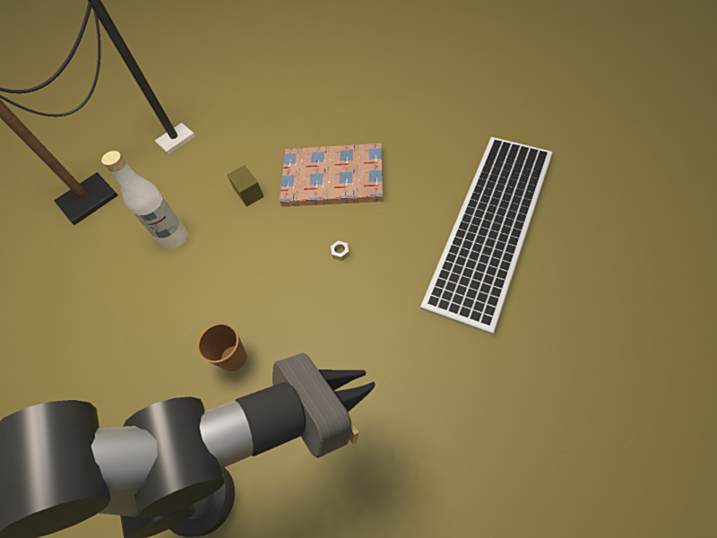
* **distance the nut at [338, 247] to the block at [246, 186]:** 9.1 in
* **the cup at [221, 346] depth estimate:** 31.1 in
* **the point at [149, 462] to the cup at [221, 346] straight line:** 15.3 in
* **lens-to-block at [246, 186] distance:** 36.5 in
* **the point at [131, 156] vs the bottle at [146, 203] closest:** the bottle at [146, 203]
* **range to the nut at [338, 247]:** 34.8 in
